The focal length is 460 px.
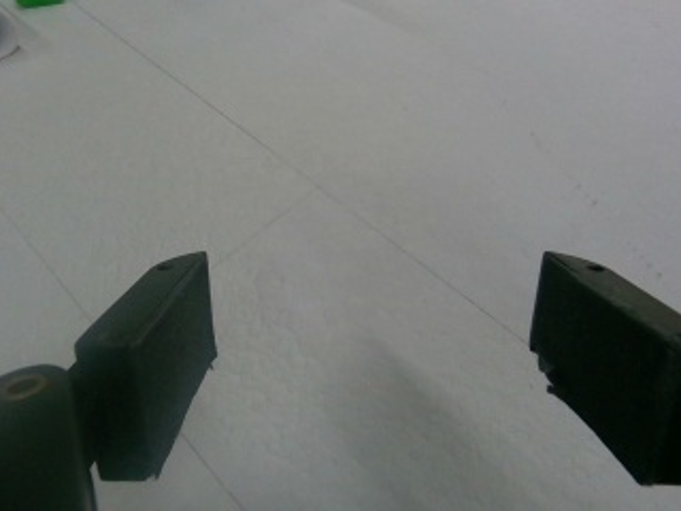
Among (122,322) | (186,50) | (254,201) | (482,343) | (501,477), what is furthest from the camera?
(186,50)

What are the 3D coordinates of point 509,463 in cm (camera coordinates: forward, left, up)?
(12.9, -4.7, -5.8)

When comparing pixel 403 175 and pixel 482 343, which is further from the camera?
pixel 403 175

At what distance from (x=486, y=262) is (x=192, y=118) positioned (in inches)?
5.40

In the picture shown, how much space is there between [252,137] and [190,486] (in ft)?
0.44

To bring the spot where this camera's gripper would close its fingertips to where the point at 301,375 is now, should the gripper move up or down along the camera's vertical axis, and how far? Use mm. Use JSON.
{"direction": "down", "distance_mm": 30}

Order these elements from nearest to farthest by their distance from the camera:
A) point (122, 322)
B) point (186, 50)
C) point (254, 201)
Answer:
point (122, 322), point (254, 201), point (186, 50)

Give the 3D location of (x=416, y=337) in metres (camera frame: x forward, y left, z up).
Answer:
(0.149, -0.024, -0.026)

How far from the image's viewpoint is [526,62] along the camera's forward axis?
0.761 feet

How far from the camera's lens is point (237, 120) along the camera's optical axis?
0.20 metres

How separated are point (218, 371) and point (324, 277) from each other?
0.152 ft

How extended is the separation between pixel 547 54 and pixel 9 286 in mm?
259

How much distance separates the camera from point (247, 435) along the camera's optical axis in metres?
0.13

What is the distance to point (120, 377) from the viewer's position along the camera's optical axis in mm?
64

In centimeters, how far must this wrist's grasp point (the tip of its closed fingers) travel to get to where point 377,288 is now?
4.6

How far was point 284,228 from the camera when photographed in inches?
6.70

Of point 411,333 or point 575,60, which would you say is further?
point 575,60

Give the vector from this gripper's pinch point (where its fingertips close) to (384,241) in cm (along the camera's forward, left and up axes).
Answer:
(5.7, -0.9, 1.1)

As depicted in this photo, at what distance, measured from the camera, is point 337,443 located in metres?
0.13

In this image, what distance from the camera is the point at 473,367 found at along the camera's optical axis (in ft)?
0.47

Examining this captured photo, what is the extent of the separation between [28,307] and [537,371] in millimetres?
165

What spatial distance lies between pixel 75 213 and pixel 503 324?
15.8 cm

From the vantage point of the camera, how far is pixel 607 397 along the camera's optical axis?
0.08 metres

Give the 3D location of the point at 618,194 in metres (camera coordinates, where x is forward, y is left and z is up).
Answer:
(0.186, -0.111, 0.024)

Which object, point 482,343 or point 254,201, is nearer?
point 482,343

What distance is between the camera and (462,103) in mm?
213

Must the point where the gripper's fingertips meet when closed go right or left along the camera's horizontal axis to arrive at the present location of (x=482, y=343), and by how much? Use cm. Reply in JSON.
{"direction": "right", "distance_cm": 3.9}
